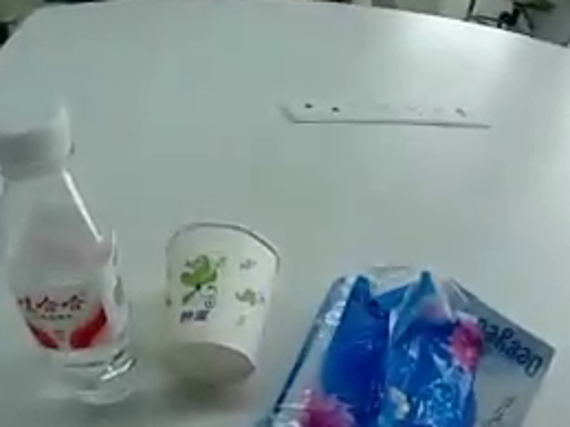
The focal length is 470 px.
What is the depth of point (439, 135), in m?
0.559
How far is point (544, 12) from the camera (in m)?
2.452
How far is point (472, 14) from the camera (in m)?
2.879
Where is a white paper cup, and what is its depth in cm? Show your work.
Location: (223, 265)
Edge pixels: (217, 382), (224, 224)
Size in the image = √((224 - 217)² + (382 - 224)²) = 158 px
Actual size ≈ 9.3 cm
Depth = focal length × actual size / size in the image = 470 × 9.3 / 158 = 27.7 cm
